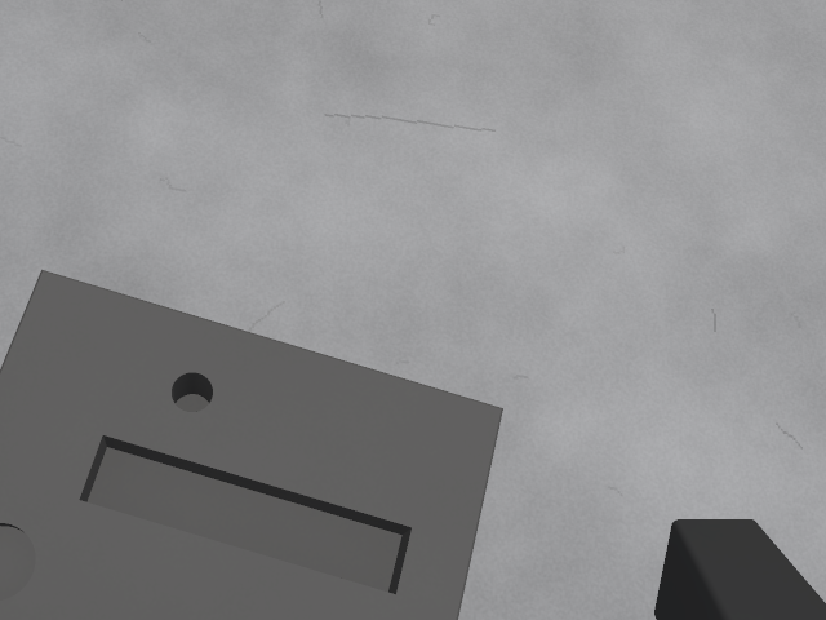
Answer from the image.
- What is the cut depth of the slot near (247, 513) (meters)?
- 0.01 m
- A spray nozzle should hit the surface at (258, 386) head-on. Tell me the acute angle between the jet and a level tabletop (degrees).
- 90°
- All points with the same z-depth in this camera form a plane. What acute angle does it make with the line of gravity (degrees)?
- 66°
